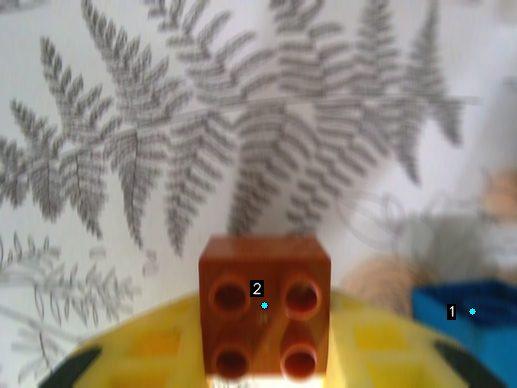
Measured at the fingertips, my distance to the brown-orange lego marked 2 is 2 cm.
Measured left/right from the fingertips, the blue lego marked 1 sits 6 cm to the right.
